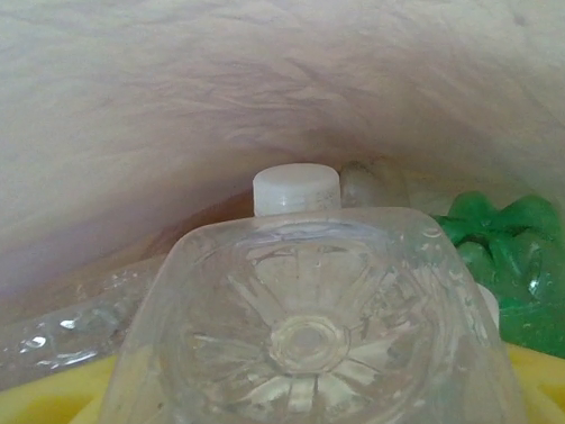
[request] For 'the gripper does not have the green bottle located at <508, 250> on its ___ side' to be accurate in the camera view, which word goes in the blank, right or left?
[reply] left
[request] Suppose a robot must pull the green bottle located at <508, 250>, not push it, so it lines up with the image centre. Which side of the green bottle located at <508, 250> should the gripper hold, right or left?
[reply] left
